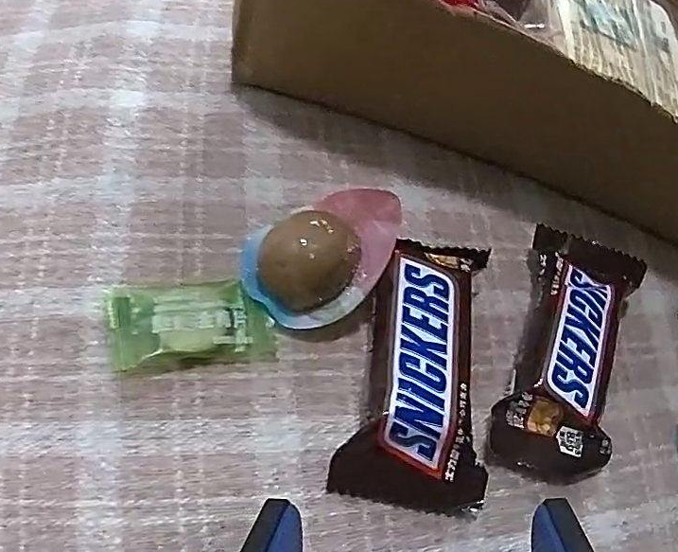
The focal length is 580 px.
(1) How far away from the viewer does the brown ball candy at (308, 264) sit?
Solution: ~158mm
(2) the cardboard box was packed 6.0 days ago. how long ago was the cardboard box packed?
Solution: 6.0 days ago
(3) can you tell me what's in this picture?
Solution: a few wrapped sweets and a brown ball in a colourful pack lie on a cloth next to a cardboard box, with the tips of a gripper at the bottom edge.
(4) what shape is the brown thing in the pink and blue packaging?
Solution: round, like a ball
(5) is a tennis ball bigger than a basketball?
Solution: no, a tennis ball is much smaller than a basketball.
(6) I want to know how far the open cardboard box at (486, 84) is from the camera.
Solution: ~175mm
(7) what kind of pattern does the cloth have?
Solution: it has a pale plaid pattern with whitish bands crossing over a pinkish-brown background.
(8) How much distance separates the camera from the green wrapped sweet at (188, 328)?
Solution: ~157mm
